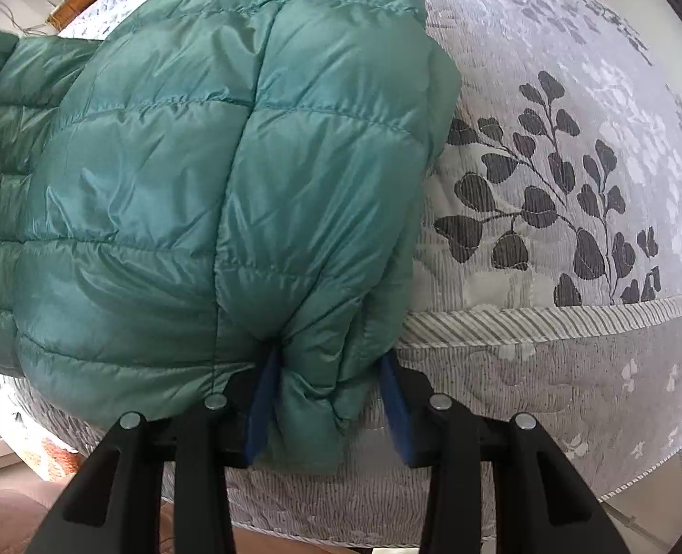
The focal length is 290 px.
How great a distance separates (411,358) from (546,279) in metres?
0.098

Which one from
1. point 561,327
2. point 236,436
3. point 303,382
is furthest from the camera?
point 561,327

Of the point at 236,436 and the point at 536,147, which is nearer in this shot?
the point at 236,436

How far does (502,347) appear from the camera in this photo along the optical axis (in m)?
0.149

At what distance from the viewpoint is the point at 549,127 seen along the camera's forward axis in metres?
0.149

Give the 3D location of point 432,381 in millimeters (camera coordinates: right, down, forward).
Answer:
(52, 59, 152)

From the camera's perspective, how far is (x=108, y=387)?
99 millimetres

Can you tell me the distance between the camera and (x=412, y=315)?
0.157 m

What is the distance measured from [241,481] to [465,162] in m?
0.253

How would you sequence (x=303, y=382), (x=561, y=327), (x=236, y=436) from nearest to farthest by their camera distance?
(x=236, y=436) < (x=303, y=382) < (x=561, y=327)

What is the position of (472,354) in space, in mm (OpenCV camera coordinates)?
(76, 44, 151)

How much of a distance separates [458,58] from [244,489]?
0.348m

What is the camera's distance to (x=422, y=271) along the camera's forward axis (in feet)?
0.521

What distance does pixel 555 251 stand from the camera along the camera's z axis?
0.147 m

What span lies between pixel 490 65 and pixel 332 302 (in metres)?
0.214

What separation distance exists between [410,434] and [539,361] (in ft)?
0.418

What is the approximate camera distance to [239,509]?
15.5 cm

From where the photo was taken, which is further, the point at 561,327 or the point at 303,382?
the point at 561,327

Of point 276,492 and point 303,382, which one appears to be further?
point 276,492

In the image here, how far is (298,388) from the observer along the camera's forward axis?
113 millimetres

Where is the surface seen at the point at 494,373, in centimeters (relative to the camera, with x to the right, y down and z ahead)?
(9.1, 5.6, 14.8)

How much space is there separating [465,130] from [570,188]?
0.085 meters

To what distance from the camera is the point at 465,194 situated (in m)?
0.157
